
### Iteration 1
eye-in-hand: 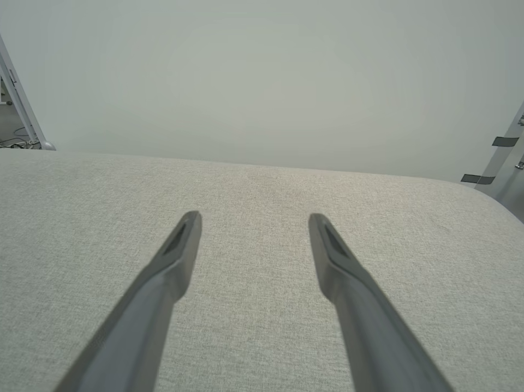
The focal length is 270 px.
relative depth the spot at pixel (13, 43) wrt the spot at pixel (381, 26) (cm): 12.0
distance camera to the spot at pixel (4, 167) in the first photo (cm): 42.2
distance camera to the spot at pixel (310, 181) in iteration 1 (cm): 43.8

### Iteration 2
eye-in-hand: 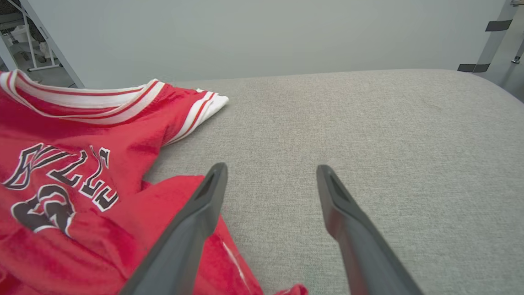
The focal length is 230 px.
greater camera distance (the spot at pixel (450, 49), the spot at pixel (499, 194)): spot at pixel (450, 49)

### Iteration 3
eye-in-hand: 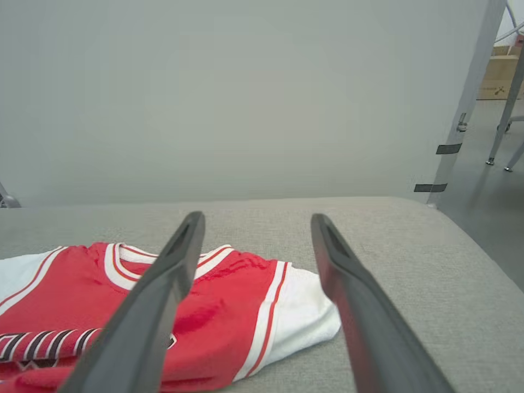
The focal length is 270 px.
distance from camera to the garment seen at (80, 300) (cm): 27.5
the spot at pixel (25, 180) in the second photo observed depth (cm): 20.4
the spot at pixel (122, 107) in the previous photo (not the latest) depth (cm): 27.7
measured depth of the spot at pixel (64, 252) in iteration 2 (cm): 16.1
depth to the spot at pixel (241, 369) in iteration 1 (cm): 19.9
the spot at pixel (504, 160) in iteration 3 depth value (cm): 145.6
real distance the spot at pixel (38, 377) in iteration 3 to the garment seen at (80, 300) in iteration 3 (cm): 12.0
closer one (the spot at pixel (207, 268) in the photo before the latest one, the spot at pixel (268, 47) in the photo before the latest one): spot at pixel (207, 268) in the photo before the latest one
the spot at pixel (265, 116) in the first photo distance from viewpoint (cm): 62.1
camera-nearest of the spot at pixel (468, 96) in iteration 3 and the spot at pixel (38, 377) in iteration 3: spot at pixel (38, 377) in iteration 3
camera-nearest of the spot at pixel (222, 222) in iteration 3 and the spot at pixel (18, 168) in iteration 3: spot at pixel (222, 222) in iteration 3
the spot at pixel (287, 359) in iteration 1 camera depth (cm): 20.8
